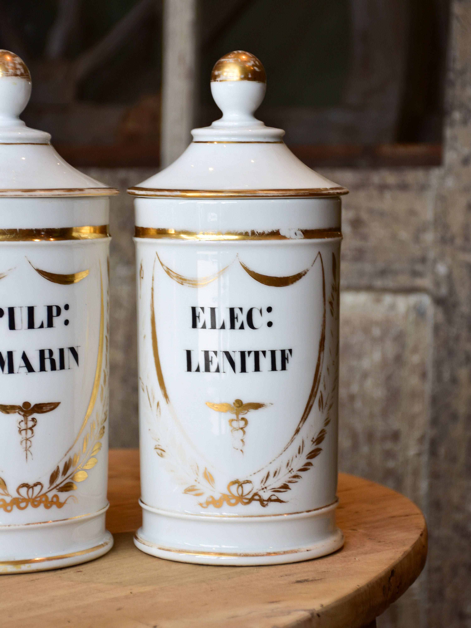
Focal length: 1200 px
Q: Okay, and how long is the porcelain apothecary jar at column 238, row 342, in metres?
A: around 0.257 m
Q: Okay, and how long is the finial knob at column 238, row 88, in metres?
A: around 0.039 m
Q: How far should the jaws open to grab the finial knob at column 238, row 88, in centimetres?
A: around 2.8 cm
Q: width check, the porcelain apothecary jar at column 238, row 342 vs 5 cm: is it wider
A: yes
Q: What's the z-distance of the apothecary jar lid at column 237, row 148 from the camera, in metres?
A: around 0.601 m
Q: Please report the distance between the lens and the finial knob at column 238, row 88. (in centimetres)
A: around 60.8 cm
